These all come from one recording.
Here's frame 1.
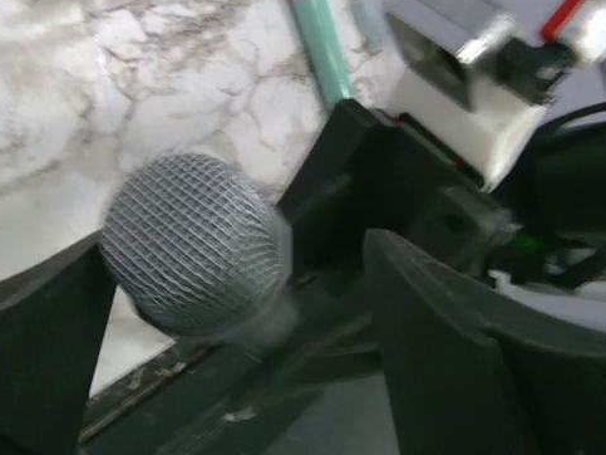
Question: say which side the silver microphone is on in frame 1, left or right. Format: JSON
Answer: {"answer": "left"}

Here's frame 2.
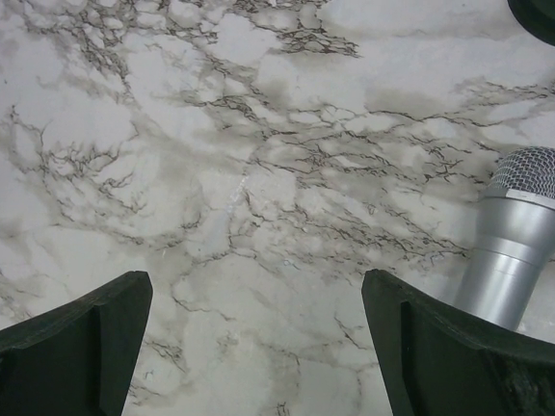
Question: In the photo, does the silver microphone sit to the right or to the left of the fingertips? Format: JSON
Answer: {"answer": "right"}

